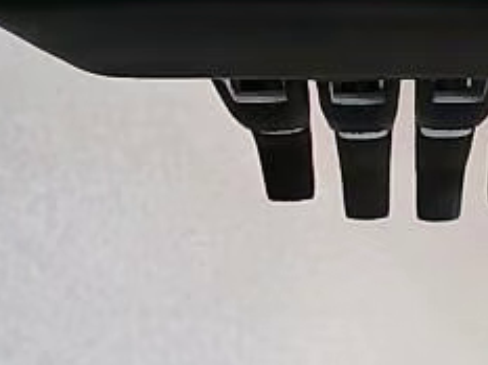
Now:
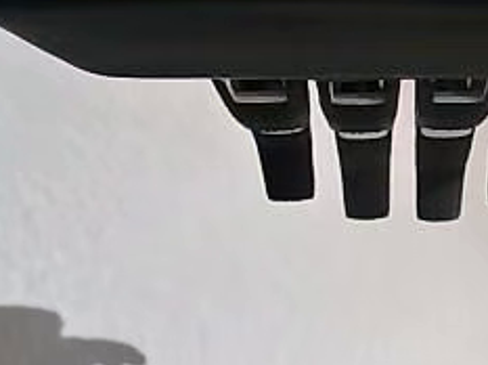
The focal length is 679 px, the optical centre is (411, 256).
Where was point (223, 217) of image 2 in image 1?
[40, 223]
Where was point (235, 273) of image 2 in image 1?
[66, 281]
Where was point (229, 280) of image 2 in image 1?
[60, 289]
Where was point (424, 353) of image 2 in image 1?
[296, 327]
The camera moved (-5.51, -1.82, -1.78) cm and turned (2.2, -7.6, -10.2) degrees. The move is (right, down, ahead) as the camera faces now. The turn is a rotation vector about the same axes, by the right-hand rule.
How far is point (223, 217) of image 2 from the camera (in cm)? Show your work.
In image 1: (40, 223)
Lens distortion: small
With the camera's turn undone = (40, 223) rotated by (-2.2, 7.6, 10.2) degrees = (159, 197)
Parallax in x = 159 - 223 = -64 px
Pixels from centre = 159 - 411 = -252 px
Depth = (focal length * move right - pixels from centre * move ahead) / parallax = (679 * (-5.51) - (-252) * (-1.78)) / (-64) = (-3741.29 - 448.56) / (-64) = -4189.85 / (-64) = 65.5 cm
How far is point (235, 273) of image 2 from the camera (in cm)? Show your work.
In image 1: (66, 281)
Lens distortion: small
With the camera's turn undone = (66, 281) rotated by (-2.2, 7.6, 10.2) degrees = (171, 254)
Parallax in x = 171 - 235 = -64 px
Pixels from centre = 171 - 411 = -240 px
Depth = (focal length * move right - pixels from centre * move ahead) / parallax = (679 * (-5.51) - (-240) * (-1.78)) / (-64) = (-3741.29 - 427.2) / (-64) = -4168.49 / (-64) = 65.1 cm
